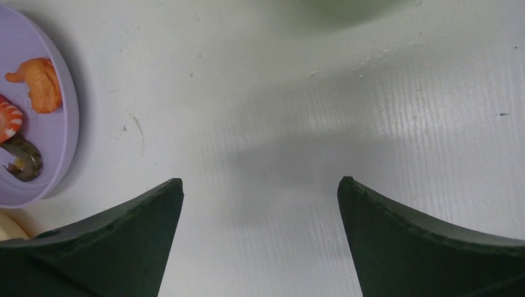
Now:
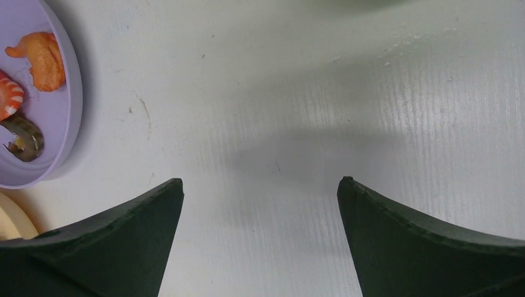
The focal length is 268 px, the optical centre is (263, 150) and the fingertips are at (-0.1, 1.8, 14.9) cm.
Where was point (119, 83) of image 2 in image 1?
[113, 103]
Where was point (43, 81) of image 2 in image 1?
[41, 104]
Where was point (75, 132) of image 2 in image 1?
[72, 151]
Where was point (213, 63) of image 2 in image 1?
[200, 81]
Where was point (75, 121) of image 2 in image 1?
[72, 140]
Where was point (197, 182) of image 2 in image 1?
[194, 192]
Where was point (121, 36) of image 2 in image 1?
[114, 59]
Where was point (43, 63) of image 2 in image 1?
[41, 87]
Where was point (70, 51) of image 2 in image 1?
[66, 74]
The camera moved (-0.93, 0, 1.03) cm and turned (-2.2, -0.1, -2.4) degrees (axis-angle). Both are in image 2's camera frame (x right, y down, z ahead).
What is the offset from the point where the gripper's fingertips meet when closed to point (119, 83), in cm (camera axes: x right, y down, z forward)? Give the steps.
Same point in image 1: (113, 103)
Lens distortion: small
Corrected for the turn = (113, 103) rotated by (2.2, 0.1, 2.4) degrees = (115, 86)
Shift in x = 115 − 119 = -4 px, too small to triangulate
Estimated depth ≈ 23.5 cm
Right of the camera = (x − centre x) × depth ÷ focal length = (119 − 263) × 23.5 ÷ 268 = -12.6 cm
Down from the camera = (y − centre y) × depth ÷ focal length = (83 − 150) × 23.5 ÷ 268 = -5.9 cm
From the fingertips = (right, down, depth) − fingertips = (-12.6, -5.9, 23.5) − (-0.1, 1.8, 14.9) = (-12.5, -7.7, 8.6) cm
Would the fingertips close on that exact spot? no
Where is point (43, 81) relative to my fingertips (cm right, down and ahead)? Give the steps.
Same point in image 1: (41, 104)
Lens distortion: small
Corrected for the turn = (41, 104) rotated by (2.2, 0.1, 2.4) degrees = (42, 84)
Shift in y = 84 − 81 = 3 px, too small to triangulate
Estimated depth ≈ 23.6 cm
Right of the camera ≈ -19.6 cm
Down from the camera ≈ -6.2 cm
From the fingertips = (right, down, depth) − fingertips = (-19.6, -6.2, 23.6) − (-0.1, 1.8, 14.9) = (-19.5, -8.0, 8.7) cm
Would the fingertips close on that exact spot? no
